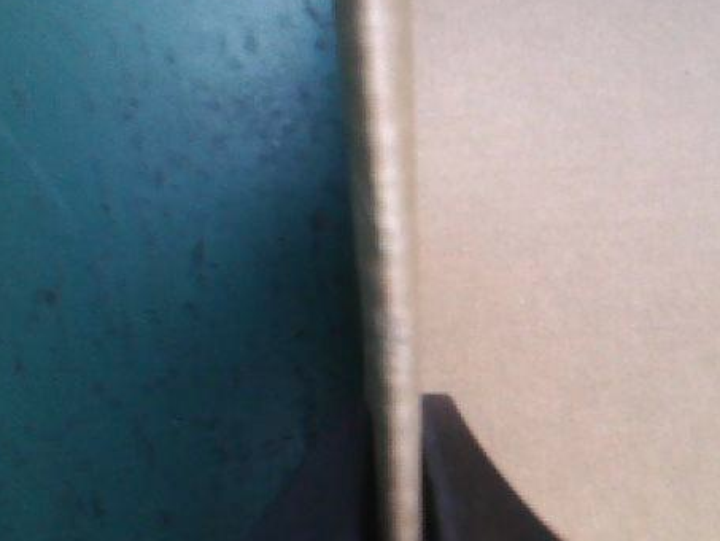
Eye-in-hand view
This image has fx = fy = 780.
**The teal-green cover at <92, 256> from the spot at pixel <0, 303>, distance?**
2.6 cm

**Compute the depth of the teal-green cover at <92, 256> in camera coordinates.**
21.1 cm

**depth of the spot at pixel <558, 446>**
22.5 cm

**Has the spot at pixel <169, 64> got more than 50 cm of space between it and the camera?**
No

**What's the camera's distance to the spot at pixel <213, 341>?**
21.6 cm

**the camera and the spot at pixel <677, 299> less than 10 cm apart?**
No

